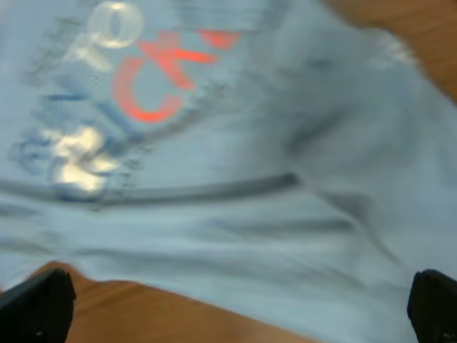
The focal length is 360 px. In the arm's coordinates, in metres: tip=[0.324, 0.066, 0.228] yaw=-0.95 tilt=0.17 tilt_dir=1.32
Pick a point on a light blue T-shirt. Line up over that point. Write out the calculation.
Light blue T-shirt: pixel (191, 140)
Where the gripper would land: (272, 116)
Error right in the picture ≈ -0.075 m
Error up in the picture ≈ -0.025 m
Picture right, in the arm's axes = (cos(yaw), sin(yaw)) = (cos(-0.95), sin(-0.95)) = (0.582, -0.813)
Picture up, in the arm's axes = (-sin(yaw), cos(yaw)) = (0.813, 0.582)
Move = error right × picture right + error up × picture up = -0.075 × (0.582, -0.813) + (-0.025) × (0.813, 0.582) = (-0.064, 0.046) m
New position = tip + move = (0.324, 0.066) + (-0.064, 0.046) = (0.260, 0.112) m
Length of the move = √((-0.064)² + 0.046²) = 0.079 m
Already lined up (within 0.02 m)? 0.079 ≥ 0.02, so no
